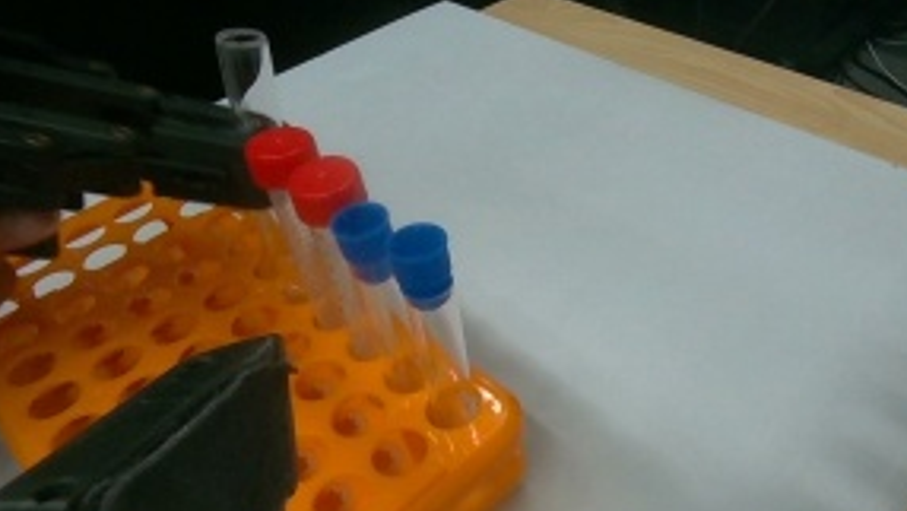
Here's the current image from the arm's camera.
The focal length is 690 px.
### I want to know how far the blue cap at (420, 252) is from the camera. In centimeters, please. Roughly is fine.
~18 cm.

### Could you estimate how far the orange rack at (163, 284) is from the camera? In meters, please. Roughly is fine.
~0.28 m.

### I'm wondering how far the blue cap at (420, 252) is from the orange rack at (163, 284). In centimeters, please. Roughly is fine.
~16 cm.

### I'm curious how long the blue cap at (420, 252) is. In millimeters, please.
~23 mm.

